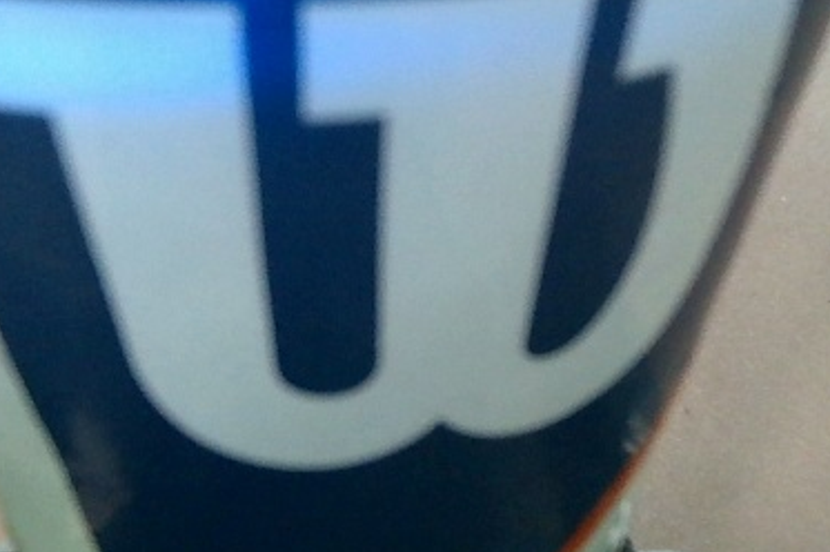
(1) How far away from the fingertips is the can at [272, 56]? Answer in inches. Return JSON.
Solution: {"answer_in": 5.4}
